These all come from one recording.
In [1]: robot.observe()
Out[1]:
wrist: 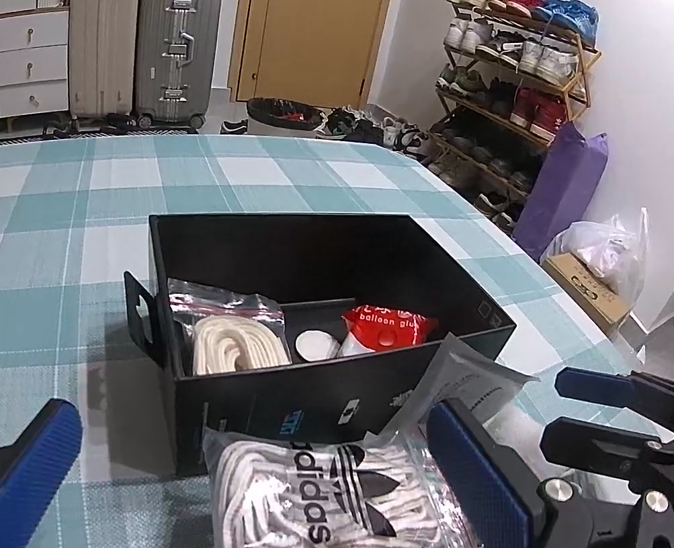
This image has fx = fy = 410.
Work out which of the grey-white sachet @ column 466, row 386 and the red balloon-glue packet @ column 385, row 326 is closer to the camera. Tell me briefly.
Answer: The grey-white sachet is closest.
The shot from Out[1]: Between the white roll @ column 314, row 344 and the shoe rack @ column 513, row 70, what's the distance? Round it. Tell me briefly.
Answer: ~152 centimeters
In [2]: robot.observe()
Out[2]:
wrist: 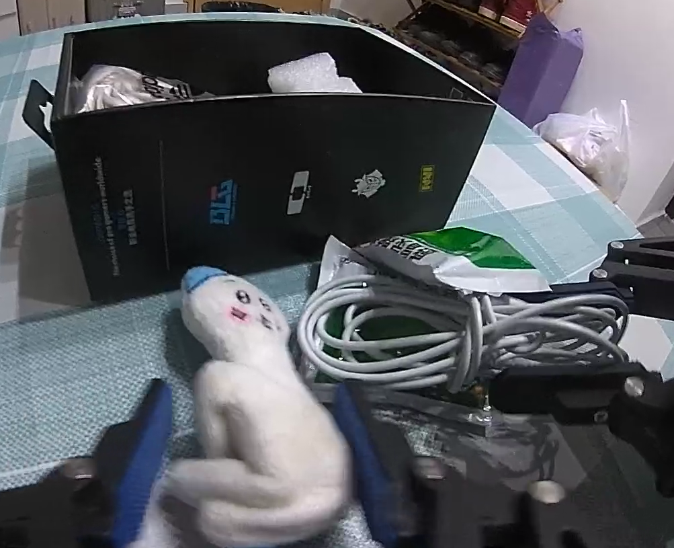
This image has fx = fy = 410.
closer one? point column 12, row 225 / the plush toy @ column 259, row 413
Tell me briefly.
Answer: The plush toy @ column 259, row 413 is nearer.
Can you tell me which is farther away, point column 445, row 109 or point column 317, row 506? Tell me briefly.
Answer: Point column 445, row 109, by depth.
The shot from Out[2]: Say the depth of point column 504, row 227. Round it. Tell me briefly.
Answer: 25 centimeters or so.
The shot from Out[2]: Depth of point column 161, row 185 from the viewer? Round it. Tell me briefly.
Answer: Somewhere near 12 centimeters.
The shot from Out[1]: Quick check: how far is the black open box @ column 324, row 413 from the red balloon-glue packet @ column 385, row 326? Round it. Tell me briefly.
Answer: It's about 8 centimeters.
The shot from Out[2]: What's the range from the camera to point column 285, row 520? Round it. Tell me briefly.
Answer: The camera is 8 centimeters from point column 285, row 520.
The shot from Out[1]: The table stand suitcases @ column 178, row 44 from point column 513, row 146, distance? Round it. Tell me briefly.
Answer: 147 centimeters or so.
